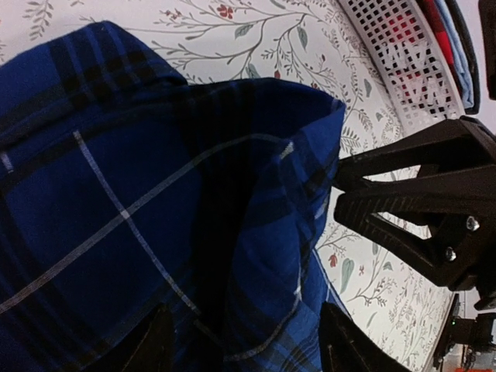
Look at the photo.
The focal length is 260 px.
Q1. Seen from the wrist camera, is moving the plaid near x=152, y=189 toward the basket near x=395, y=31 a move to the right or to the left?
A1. Right.

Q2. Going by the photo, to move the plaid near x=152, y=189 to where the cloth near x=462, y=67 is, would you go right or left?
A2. Right.

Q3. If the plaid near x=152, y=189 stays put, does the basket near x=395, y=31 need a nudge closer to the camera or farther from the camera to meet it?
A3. Closer.

